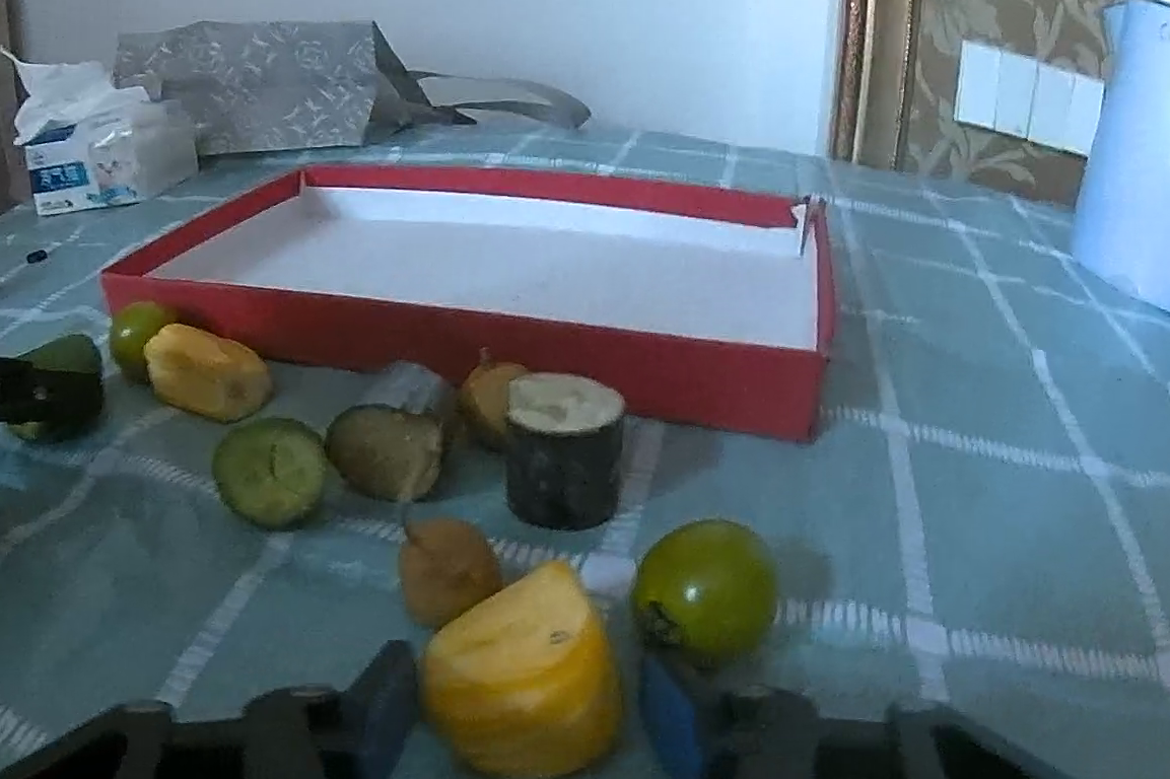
width across the yellow fruit chunk at 519,679 (centimeters)	3.8
distant one of the yellow fruit chunk at 519,679, the red-rimmed white tray at 693,298	red-rimmed white tray
the grey bag at 254,83 camera distance (centimeters)	59.3
